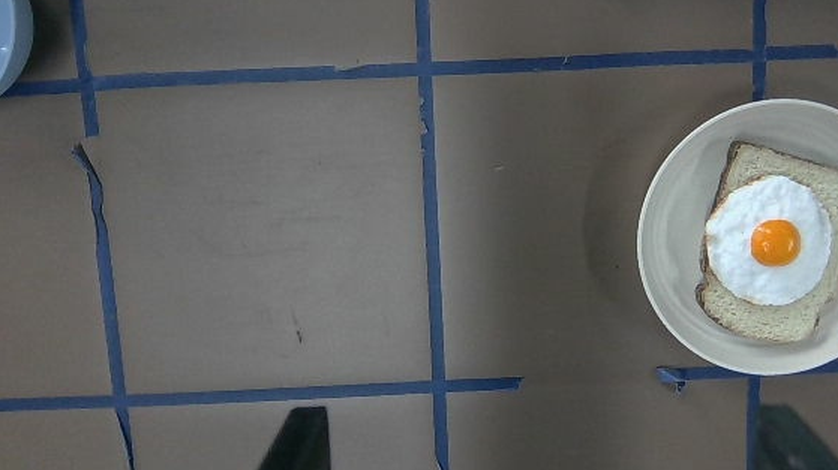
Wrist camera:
Q: State whether the plate at (804, 127) appears left or right of the gripper.
A: right
Q: Is the plate at (804, 127) beyond where the jaws end up after a 60 centimeters advance along their pointing direction? Reply YES or NO.
A: NO
